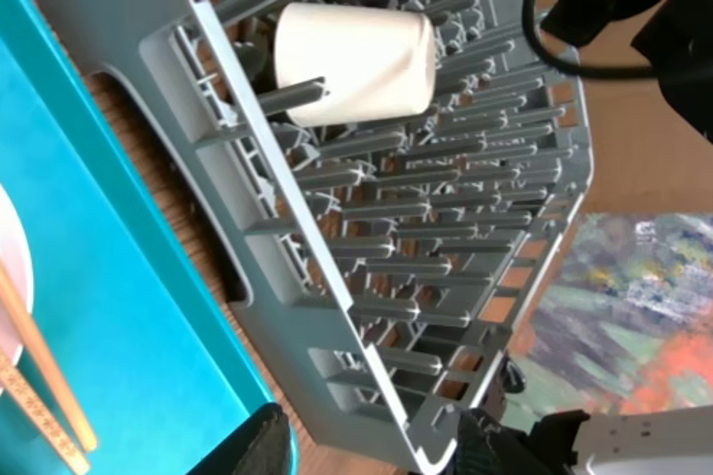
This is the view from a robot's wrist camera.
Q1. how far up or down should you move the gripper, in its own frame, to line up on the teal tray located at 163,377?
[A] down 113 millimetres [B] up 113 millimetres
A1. [A] down 113 millimetres

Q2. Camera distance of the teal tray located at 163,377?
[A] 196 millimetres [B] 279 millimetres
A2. [B] 279 millimetres

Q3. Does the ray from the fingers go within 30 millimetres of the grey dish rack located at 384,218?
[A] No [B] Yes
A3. [A] No

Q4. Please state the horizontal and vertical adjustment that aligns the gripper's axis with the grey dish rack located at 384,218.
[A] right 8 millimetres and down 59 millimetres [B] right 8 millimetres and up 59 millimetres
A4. [A] right 8 millimetres and down 59 millimetres

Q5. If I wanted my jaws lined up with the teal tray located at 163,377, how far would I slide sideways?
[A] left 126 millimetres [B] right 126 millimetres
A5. [A] left 126 millimetres

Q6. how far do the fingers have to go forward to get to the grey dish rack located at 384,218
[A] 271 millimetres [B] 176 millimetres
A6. [A] 271 millimetres

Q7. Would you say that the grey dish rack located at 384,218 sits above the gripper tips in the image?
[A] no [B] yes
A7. [B] yes

